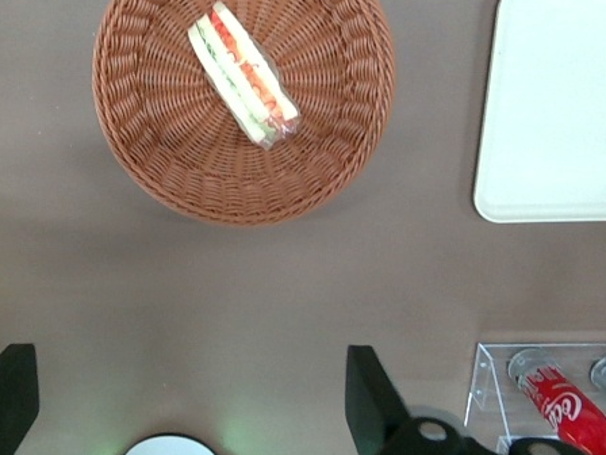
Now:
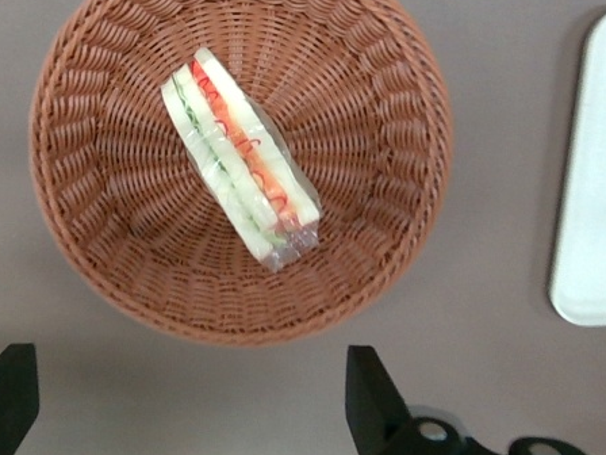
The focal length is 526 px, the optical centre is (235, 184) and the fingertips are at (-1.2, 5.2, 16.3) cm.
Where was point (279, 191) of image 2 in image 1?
[270, 97]
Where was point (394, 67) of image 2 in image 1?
[355, 19]
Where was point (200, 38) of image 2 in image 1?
out of view
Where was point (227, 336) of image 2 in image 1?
[231, 217]
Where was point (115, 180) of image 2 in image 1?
[150, 102]
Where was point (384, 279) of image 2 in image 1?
[346, 176]
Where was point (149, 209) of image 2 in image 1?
[174, 124]
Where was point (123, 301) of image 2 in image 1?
[155, 189]
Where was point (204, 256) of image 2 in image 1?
[215, 162]
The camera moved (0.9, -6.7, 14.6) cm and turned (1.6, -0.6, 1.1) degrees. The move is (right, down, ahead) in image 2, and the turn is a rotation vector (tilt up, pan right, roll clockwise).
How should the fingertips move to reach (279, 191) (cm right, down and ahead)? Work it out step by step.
Match in image 1: (270, 97)
Lens distortion: small
Without the rotation = (270, 97) rotated by (-1.6, 0.6, -1.1) degrees = (274, 111)
Shift in y = 111 - 191 = -80 px
Pixels from centre = 111 - 184 = -73 px
Depth = (focal length * move down - pixels from centre * move ahead) / shift = (526 * (-6.7) - (-73) * 14.6) / (-80) = (-3524.2 - (-1065.8)) / (-80) = -2458.4 / (-80) = 30.7 cm
Right of the camera = (x - centre x) * depth / focal length = (279 - 235) * 30.7 / 526 = 2.6 cm
Down from the camera = (y - centre y) * depth / focal length = (191 - 184) * 30.7 / 526 = 0.4 cm
From the fingertips = (right, down, depth) - fingertips = (2.6, 0.4, 30.7) - (-1.2, 5.2, 16.3) = (3.8, -4.8, 14.4) cm
Would the fingertips close on that exact spot? no
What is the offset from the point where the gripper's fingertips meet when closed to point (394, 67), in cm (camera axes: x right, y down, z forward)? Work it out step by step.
Match in image 1: (355, 19)
Lens distortion: small
Without the rotation = (355, 19) rotated by (-1.6, 0.6, -1.1) degrees = (357, 32)
Shift in x = 357 - 394 = -37 px
Pixels from centre = 357 - 235 = 122 px
Depth = (focal length * move right - pixels from centre * move ahead) / shift = (526 * 0.9 - 122 * 14.6) / (-37) = (473.4 - 1781.2) / (-37) = -1307.8 / (-37) = 35.3 cm
Right of the camera = (x - centre x) * depth / focal length = (394 - 235) * 35.3 / 526 = 10.7 cm
Down from the camera = (y - centre y) * depth / focal length = (67 - 184) * 35.3 / 526 = -7.9 cm
From the fingertips = (right, down, depth) - fingertips = (10.7, -7.9, 35.3) - (-1.2, 5.2, 16.3) = (11.9, -13.1, 19.0) cm
Would the fingertips close on that exact spot? no
